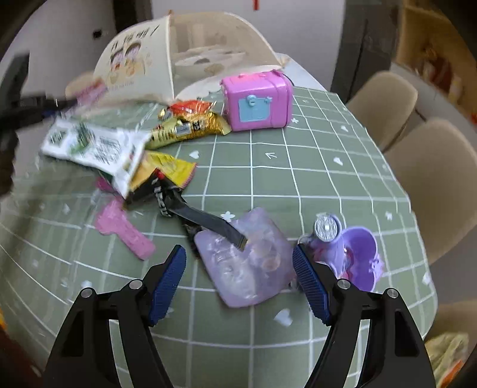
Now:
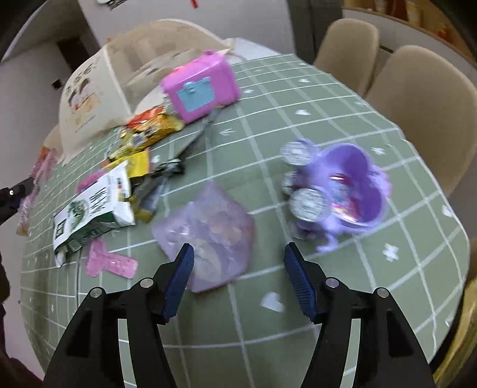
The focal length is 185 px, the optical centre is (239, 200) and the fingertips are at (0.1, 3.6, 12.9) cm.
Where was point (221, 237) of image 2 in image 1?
[260, 262]
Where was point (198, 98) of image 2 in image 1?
[254, 113]
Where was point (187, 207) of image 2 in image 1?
[229, 220]
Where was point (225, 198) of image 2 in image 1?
[272, 229]
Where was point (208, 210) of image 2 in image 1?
[254, 234]
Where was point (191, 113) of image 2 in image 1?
[242, 124]
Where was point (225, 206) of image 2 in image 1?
[271, 237]
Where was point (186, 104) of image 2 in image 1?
[242, 114]
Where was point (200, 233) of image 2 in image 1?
[241, 252]
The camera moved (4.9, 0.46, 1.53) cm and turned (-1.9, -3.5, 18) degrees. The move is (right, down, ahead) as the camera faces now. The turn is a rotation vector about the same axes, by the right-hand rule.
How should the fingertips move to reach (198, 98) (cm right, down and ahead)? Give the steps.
Same point in image 1: (254, 113)
Lens distortion: too large to triangulate
Estimated depth: about 21.1 cm
Right of the camera: about -5.3 cm
Down from the camera: about -13.3 cm
Offset = (right, down, depth) - fingertips = (-5.3, -13.3, 21.1) - (0.1, 3.6, 12.9) = (-5.4, -16.9, 8.2) cm
Between the fingers? no
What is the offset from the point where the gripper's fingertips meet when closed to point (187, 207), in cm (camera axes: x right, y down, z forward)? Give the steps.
Same point in image 1: (229, 220)
Lens distortion: small
With the camera's turn undone = (229, 220) rotated by (1.9, 3.5, -18) degrees = (246, 214)
Disparity in x = 246 - 187 = 59 px
Pixels from centre = 246 - 239 = 7 px
Depth = (focal length * move right - pixels from centre * move ahead) / disparity = (185 * 4.9 - 7 * 1.53) / 59 = (906.5 - 10.71) / 59 = 895.79 / 59 = 15.2 cm
Right of the camera = (x - centre x) * depth / focal length = (187 - 239) * 15.2 / 185 = -4.3 cm
Down from the camera = (y - centre y) * depth / focal length = (207 - 200) * 15.2 / 185 = 0.6 cm
Offset = (right, down, depth) - fingertips = (-4.3, 0.6, 15.2) - (0.1, 3.6, 12.9) = (-4.4, -3.0, 2.3) cm
Between the fingers? no
